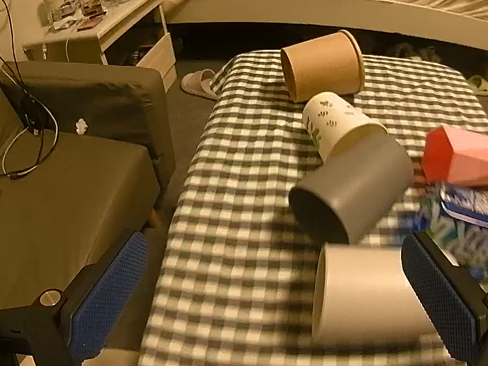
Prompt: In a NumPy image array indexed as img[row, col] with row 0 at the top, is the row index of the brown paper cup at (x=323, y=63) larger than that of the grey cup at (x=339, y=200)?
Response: no

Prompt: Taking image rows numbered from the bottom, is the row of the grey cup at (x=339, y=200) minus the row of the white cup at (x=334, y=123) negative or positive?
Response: negative

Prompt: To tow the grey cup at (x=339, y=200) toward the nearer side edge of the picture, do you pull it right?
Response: yes

